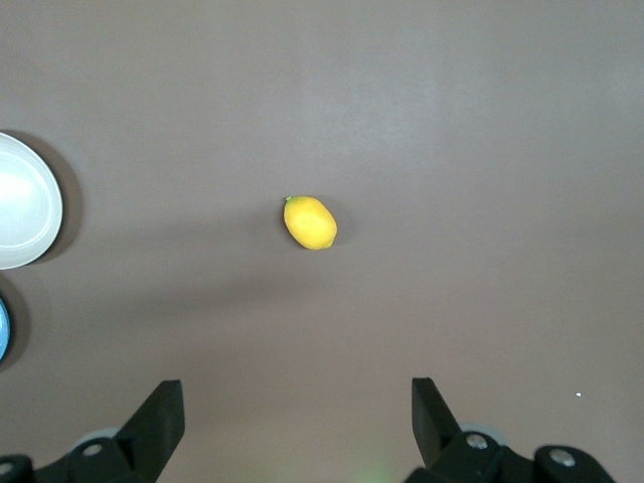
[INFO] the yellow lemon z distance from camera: 55.5cm
